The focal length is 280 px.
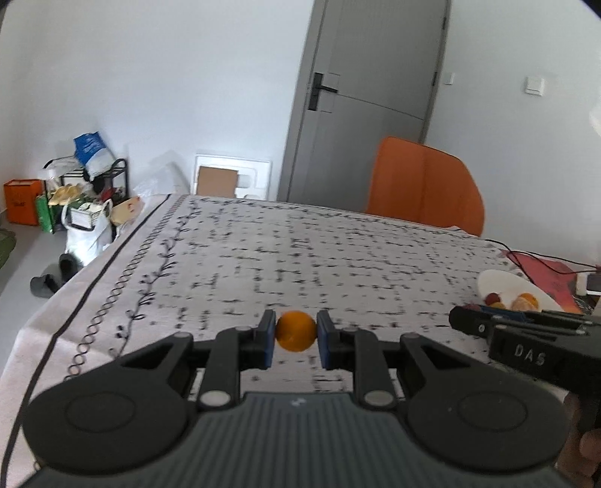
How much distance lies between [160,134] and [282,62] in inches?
33.43

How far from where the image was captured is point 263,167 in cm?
163.7

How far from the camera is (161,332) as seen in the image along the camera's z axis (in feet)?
0.665

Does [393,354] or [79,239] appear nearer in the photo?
[393,354]

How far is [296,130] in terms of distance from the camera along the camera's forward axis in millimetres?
1554

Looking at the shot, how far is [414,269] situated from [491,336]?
25.0 cm

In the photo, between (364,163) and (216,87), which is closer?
(216,87)

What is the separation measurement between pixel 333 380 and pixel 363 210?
1746 mm

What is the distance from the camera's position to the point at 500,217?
100.6 cm

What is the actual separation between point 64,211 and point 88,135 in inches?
19.71

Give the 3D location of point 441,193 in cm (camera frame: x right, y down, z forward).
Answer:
(47.4, -18.7, 81.7)

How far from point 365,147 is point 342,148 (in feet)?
0.503

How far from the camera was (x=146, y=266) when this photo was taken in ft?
0.905

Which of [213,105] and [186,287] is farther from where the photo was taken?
[213,105]

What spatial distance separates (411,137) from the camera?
162.9 cm

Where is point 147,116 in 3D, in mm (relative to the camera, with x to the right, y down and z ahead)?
(-925, -827, 1400)

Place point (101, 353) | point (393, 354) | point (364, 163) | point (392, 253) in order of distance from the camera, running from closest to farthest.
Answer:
point (393, 354), point (101, 353), point (392, 253), point (364, 163)

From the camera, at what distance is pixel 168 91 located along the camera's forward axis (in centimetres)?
134.3

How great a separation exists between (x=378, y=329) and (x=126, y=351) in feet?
0.746

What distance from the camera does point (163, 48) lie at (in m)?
1.189

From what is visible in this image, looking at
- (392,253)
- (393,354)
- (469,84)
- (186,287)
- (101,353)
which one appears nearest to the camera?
(393,354)

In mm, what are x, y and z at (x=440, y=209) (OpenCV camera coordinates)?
(469, -136, 826)

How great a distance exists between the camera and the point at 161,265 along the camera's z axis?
0.284m
